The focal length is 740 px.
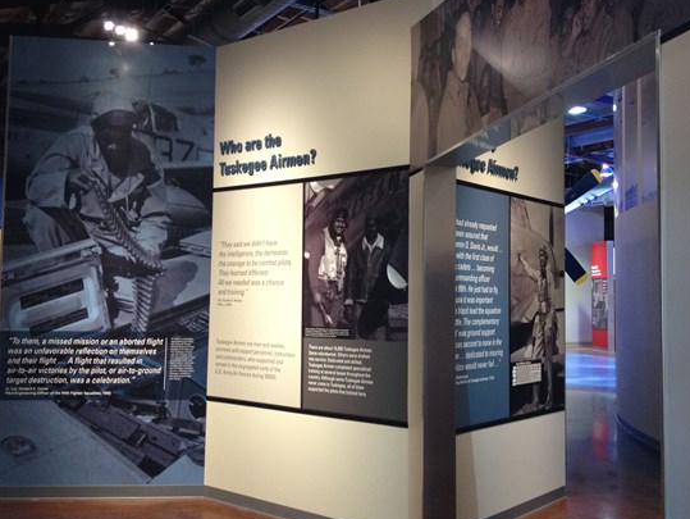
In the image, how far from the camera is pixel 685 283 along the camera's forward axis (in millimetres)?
2389

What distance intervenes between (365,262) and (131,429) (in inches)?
98.7

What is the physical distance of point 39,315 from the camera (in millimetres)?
6079

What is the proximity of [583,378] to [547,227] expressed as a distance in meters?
10.4

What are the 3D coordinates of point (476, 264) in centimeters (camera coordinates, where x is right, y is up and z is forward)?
(94, -4, 530)

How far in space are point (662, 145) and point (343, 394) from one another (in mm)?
3228

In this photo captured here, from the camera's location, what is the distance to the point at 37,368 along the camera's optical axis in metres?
6.05

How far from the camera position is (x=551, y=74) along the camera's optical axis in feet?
10.3

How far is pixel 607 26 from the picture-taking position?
8.99 feet

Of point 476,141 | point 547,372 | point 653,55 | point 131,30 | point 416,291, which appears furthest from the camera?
point 131,30

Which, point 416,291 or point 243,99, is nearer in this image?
point 416,291

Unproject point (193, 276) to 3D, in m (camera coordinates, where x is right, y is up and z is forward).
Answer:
(-1.25, -0.14, 6.13)

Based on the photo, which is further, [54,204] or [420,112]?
[54,204]

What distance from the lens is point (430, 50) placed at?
15.1ft

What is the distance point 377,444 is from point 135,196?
9.43ft

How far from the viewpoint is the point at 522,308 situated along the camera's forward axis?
225 inches

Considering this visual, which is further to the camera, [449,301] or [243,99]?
[243,99]

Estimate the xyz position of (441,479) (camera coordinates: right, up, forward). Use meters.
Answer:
(0.59, -1.35, 4.60)

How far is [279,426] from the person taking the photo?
18.2 ft

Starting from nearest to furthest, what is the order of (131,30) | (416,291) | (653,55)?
(653,55) → (416,291) → (131,30)

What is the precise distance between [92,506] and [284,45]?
3869 mm

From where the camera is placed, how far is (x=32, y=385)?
6.04 m

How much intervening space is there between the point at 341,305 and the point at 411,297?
609mm
